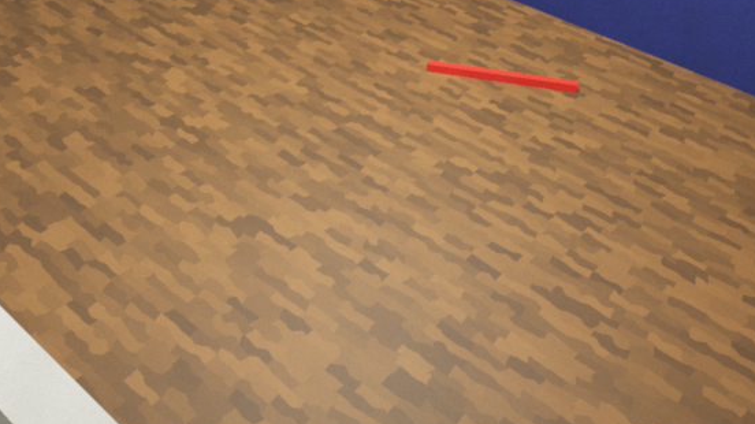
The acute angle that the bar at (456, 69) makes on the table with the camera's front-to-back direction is 79 degrees.
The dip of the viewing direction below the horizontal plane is 46 degrees.
